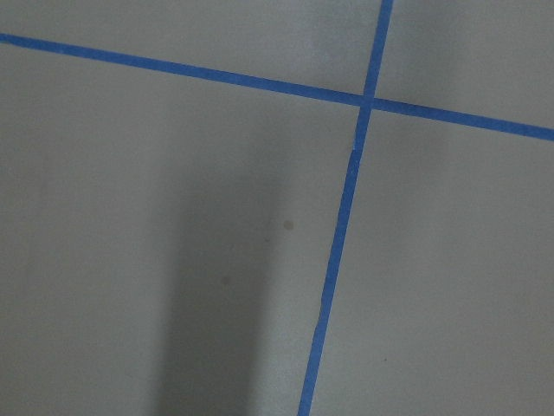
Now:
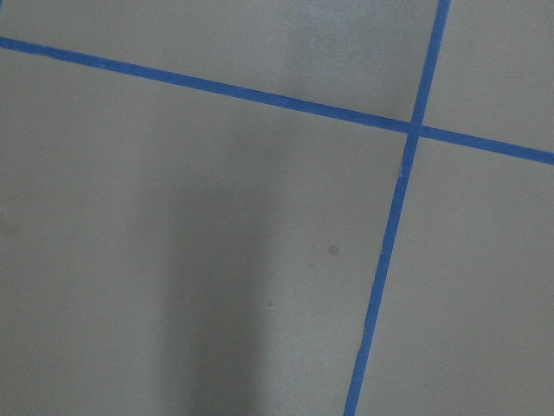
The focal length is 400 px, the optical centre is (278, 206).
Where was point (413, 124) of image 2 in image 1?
[365, 97]
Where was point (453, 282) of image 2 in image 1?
[410, 254]
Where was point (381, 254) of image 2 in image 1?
[336, 227]
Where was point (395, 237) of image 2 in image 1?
[350, 209]
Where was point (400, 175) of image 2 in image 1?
[353, 148]
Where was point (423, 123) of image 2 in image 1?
[375, 95]
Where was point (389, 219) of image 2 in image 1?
[343, 192]
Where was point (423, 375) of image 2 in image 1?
[383, 349]
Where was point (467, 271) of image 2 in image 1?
[424, 242]
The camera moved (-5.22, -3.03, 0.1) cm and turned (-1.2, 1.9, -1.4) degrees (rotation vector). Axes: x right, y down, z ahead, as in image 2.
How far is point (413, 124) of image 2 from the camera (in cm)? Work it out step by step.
In image 1: (365, 97)
Lens distortion: small
With the camera's turn undone = (365, 97) rotated by (1.2, -1.9, 1.4) degrees = (354, 91)
Disparity in x = 354 - 413 = -59 px
Pixels from centre = 354 - 278 = 76 px
Depth = (focal length × move right - pixels from centre × move ahead) / disparity = (400 × (-5.22) - 76 × 0.1) / (-59) = (-2088 - 7.6) / (-59) = -2095.6 / (-59) = 35.5 cm
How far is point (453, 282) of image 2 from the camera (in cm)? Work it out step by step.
In image 1: (410, 254)
Lens distortion: small
With the camera's turn undone = (410, 254) rotated by (1.2, -1.9, 1.4) degrees = (394, 248)
Disparity in x = 394 - 453 = -59 px
Pixels from centre = 394 - 278 = 116 px
Depth = (focal length × move right - pixels from centre × move ahead) / disparity = (400 × (-5.22) - 116 × 0.1) / (-59) = (-2088 - 11.6) / (-59) = -2099.6 / (-59) = 35.6 cm
